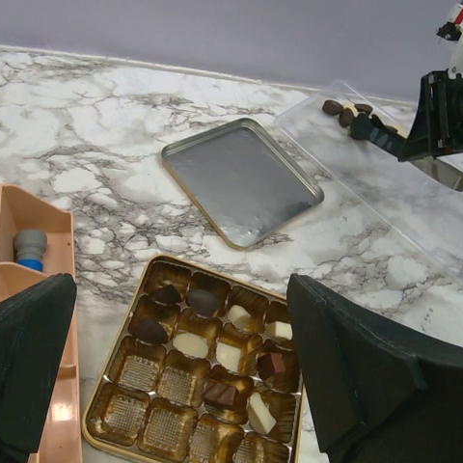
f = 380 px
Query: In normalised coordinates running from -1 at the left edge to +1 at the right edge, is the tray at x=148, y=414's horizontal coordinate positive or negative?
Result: Negative
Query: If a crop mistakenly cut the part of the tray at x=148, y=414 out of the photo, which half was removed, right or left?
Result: Left
